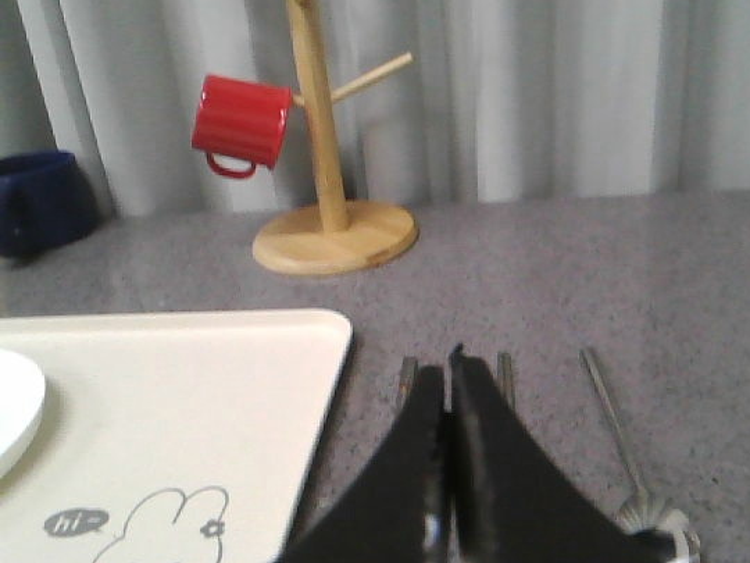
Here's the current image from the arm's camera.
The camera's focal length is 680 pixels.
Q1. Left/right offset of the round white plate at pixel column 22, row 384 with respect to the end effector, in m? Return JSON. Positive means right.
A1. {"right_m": -0.27}

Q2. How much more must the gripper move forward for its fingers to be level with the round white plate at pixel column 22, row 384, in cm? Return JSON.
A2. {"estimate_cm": 27}

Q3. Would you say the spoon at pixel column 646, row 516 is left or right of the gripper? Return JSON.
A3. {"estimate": "right"}

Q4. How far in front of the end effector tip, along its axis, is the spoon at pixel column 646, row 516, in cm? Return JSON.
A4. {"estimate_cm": 16}

